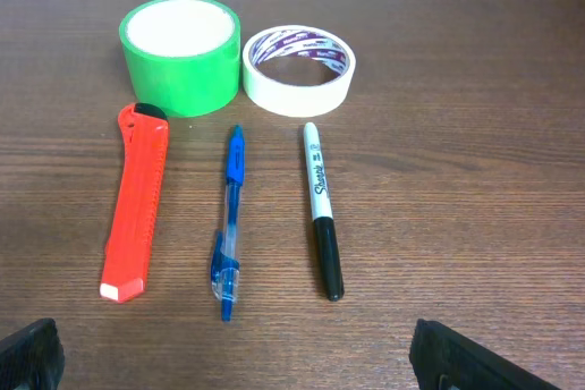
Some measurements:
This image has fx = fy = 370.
In image coordinates where y increases downward, which object has the smaller y value: the green tape roll located at (x=178, y=34) or the black marker located at (x=324, y=228)?
=> the green tape roll
If a vertical line through the gripper splits the frame and I delete the piece lacking the orange cutter located at (x=143, y=119), is it the left or right piece that gets deleted?
=> right
Would the orange cutter located at (x=143, y=119) be cut away before the middle if you cropped the photo bit by bit from its right side?
=> no
Were the photo printed and hung upside down on a wall, which of the white tape roll located at (x=294, y=101) or the blue pen located at (x=223, y=265) would be seen nearer the floor?
=> the white tape roll
If a hook dragged the green tape roll located at (x=178, y=34) horizontally until it lined up with the picture's centre, would it move right or left?
=> right
Would a small pan to the right move the green tape roll located at (x=178, y=34) closer to the edge of the picture?
=> yes
